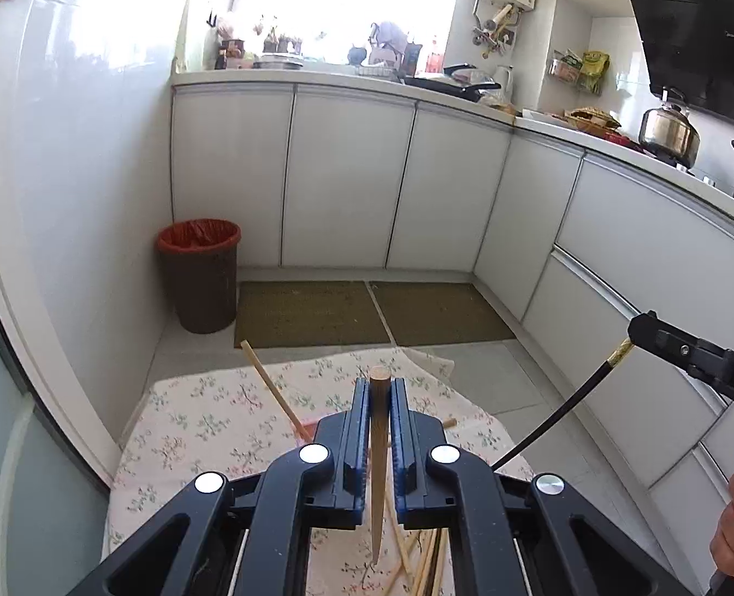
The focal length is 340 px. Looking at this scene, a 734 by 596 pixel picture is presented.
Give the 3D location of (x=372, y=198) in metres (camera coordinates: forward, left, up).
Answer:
(1.142, -0.018, 0.348)

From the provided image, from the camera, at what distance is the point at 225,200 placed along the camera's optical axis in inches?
40.35

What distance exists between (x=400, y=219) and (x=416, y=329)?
40.7cm

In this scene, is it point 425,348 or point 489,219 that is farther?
point 489,219

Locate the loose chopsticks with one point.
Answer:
[415,578]

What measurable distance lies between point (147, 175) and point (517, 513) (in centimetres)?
100.5

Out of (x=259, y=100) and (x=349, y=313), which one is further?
(x=349, y=313)

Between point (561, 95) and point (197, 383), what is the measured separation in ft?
5.93

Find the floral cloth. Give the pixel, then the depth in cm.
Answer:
(208, 419), 43.9 cm

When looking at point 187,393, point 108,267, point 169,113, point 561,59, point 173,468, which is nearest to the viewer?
point 173,468

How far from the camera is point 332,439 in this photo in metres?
0.09

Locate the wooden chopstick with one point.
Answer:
[381,441]

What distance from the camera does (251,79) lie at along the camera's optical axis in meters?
0.81

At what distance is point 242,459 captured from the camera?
39.9cm

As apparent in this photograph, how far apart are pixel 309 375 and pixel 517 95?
1.65 metres

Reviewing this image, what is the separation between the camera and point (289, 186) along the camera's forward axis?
1052mm

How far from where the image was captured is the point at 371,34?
1.06 m

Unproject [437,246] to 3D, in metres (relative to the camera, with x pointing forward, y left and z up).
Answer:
(1.316, -0.278, 0.205)

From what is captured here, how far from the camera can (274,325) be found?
3.475ft

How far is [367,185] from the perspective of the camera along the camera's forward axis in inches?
43.77
